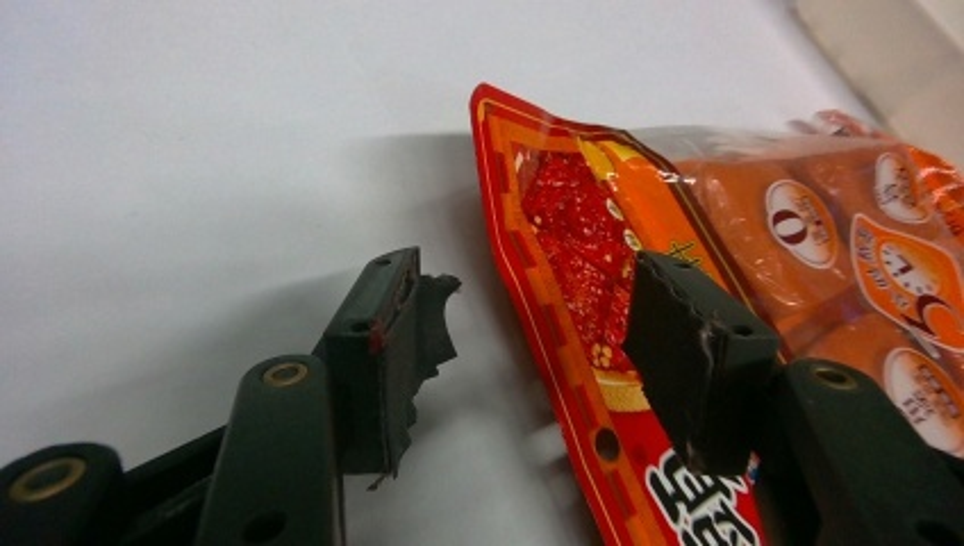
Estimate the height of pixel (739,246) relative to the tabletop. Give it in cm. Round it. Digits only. 2
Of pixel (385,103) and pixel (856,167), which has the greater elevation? pixel (856,167)
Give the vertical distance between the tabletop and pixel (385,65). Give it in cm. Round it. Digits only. 0
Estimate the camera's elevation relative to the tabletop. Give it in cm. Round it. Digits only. 12
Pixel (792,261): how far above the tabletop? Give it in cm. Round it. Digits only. 2
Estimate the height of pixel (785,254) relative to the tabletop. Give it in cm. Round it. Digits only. 2
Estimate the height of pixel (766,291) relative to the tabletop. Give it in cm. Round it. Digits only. 2
